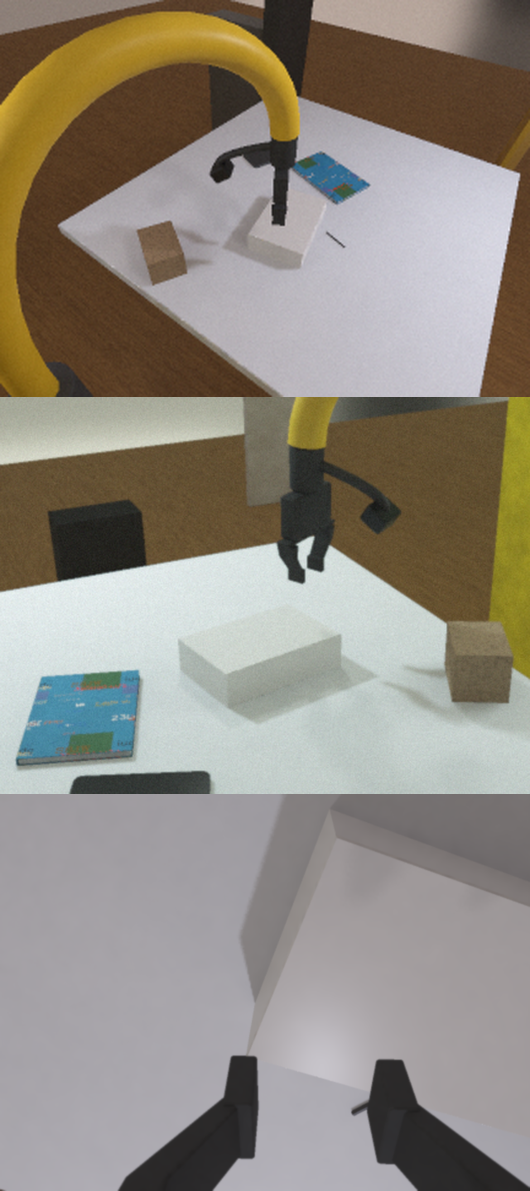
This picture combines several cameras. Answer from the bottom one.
- Please tell me the depth of the box at <404, 974> as seen from the camera. I need it in inches. Roughly is fine.
- 7 inches
- Along the viewing direction, how far away is point <131, 1115>? I need it in inches. Roughly is fine.
- 13 inches
- For point <428, 1098> and point <391, 840>, which is farther from the camera?
- point <428, 1098>
- Give the depth of point <363, 1022> relative to the camera. I need it in inches. Roughly is fine.
- 8 inches
